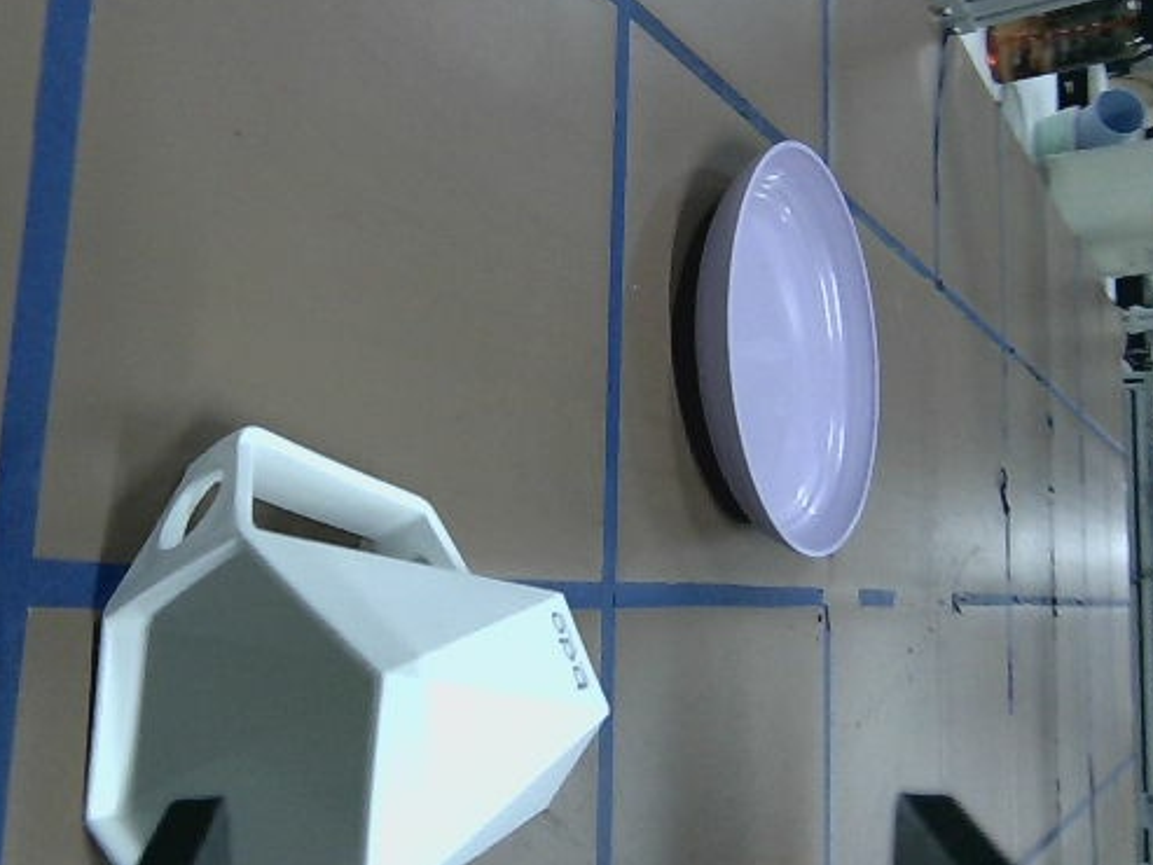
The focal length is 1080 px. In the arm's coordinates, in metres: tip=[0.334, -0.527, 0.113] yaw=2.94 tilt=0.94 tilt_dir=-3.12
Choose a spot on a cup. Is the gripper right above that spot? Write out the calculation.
Cup: at (347, 770)
Spot straight below the gripper: (301, 757)
Error right in the image ~ 0.004 m
Error up in the image ~ -0.002 m
Image right, in the arm's axes = (cos(yaw), sin(yaw)) = (cos(2.94), sin(2.94)) = (-0.980, 0.200)
Image up, in the arm's axes = (-sin(yaw), cos(yaw)) = (-0.200, -0.980)
Move = error right * image right + error up * image up = 0.004 * (-0.980, 0.200) + (-0.002) * (-0.200, -0.980) = (-0.004, 0.003) m
Goal = tip + move = (0.334, -0.527) + (-0.004, 0.003) = (0.330, -0.524) m
Length of the move = sqrt((-0.004)**2 + 0.003**2) = 0.005 m
Lined up (within 0.02 m)? 0.005 < 0.02, so yes
